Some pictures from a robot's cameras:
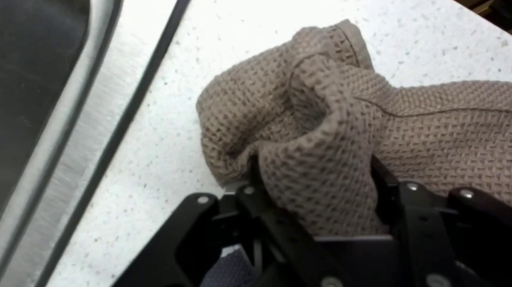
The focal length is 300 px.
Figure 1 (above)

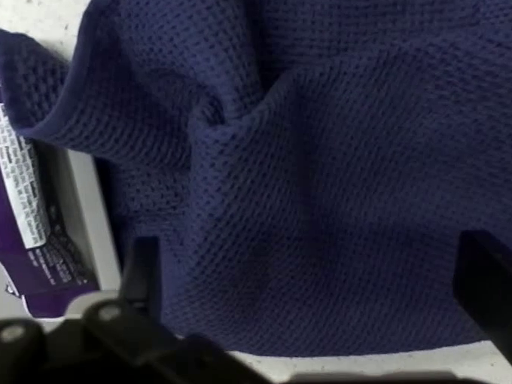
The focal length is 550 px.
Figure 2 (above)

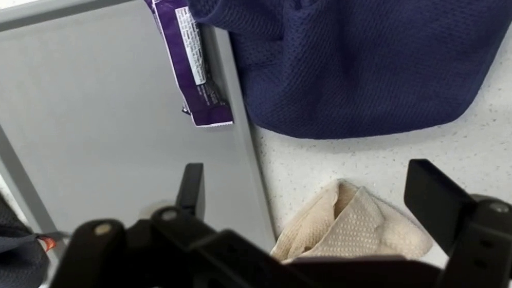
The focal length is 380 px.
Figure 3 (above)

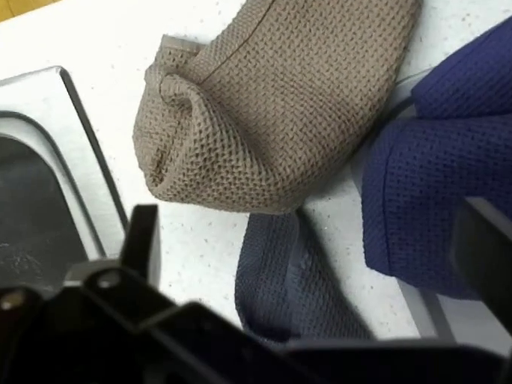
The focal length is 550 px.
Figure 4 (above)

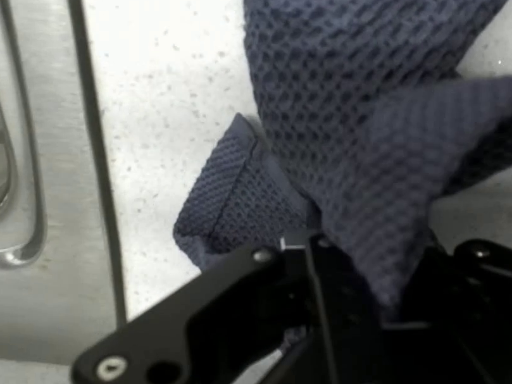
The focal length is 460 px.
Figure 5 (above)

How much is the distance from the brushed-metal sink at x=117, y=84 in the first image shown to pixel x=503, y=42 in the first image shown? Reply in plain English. In the real scene, the brushed-metal sink at x=117, y=84 in the first image shown and pixel x=503, y=42 in the first image shown are separated by 22.5cm, point to point.
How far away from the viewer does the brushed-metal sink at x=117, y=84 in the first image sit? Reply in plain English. Relative to the camera, the brushed-metal sink at x=117, y=84 in the first image sits at a depth of 18.5cm.
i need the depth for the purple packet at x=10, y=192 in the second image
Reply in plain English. The depth at the purple packet at x=10, y=192 in the second image is 25.0cm.
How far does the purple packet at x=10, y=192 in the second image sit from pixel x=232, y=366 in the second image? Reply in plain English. As the crow flies, pixel x=232, y=366 in the second image to the purple packet at x=10, y=192 in the second image is 19.7cm.
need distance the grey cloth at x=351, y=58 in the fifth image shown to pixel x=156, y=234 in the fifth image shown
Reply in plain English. The actual distance between the grey cloth at x=351, y=58 in the fifth image shown and pixel x=156, y=234 in the fifth image shown is close to 14.9cm.
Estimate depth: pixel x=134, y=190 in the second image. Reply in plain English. The camera's distance to pixel x=134, y=190 in the second image comes out to 28.1cm.
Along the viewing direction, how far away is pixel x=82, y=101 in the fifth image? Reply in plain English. Along the camera's viewing axis, pixel x=82, y=101 in the fifth image is 20.0cm out.
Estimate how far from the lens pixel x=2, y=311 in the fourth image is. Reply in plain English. By my estimate, pixel x=2, y=311 in the fourth image is 9.9cm from the camera.
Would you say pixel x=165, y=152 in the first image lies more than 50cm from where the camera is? no
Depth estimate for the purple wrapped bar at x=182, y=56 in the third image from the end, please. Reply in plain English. The z-distance from the camera to the purple wrapped bar at x=182, y=56 in the third image from the end is 34.2cm.
